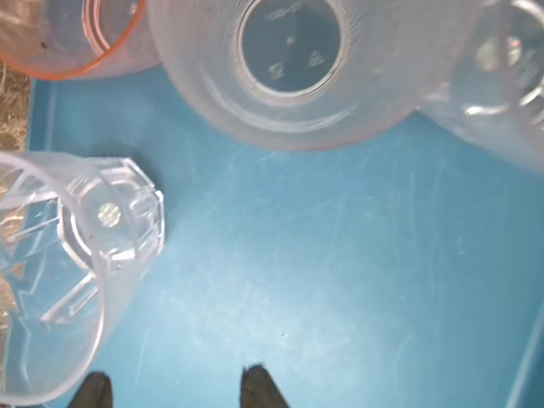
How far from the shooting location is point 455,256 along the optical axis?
8.34 inches

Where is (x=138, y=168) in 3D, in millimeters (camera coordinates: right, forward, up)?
(-71, 202, 17)

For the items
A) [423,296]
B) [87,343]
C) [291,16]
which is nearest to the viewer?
[87,343]

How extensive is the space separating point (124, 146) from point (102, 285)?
0.101 metres

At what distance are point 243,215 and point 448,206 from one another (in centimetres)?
9.2

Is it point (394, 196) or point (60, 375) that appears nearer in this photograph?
point (60, 375)

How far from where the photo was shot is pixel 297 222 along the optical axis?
8.21 inches

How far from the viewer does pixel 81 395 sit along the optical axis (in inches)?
3.13

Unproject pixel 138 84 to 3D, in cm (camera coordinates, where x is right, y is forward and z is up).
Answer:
(-7.0, 19.5, 5.8)

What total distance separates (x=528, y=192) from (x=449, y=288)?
51 millimetres

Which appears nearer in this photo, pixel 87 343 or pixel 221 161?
pixel 87 343

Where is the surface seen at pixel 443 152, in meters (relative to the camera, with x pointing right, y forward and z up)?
(0.073, 0.202, 0.023)

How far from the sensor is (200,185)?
20.5 centimetres

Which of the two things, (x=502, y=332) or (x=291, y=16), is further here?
(x=502, y=332)

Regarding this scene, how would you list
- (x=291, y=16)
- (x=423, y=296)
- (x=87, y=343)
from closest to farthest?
(x=87, y=343)
(x=291, y=16)
(x=423, y=296)

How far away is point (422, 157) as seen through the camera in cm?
20.2

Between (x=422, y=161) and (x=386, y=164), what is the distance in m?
0.015

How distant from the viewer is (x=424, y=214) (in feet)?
0.681

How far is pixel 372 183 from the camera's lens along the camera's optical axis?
0.671 ft

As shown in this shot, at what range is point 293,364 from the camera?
0.224 m

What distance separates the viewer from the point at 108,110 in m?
0.198

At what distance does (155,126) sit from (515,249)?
0.174 meters

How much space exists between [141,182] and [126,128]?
0.029 meters
